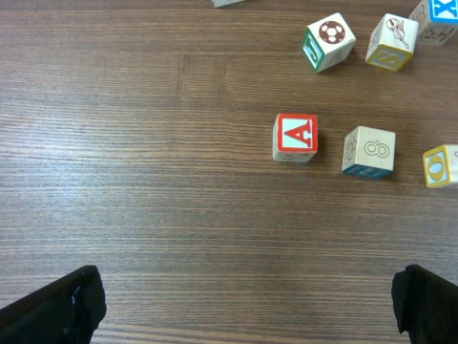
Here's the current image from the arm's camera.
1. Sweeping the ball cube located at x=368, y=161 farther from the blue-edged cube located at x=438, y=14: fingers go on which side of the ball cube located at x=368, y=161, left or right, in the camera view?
right
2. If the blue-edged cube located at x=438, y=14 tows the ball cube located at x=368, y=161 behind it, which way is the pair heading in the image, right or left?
right
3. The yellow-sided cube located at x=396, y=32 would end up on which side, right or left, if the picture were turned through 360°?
right
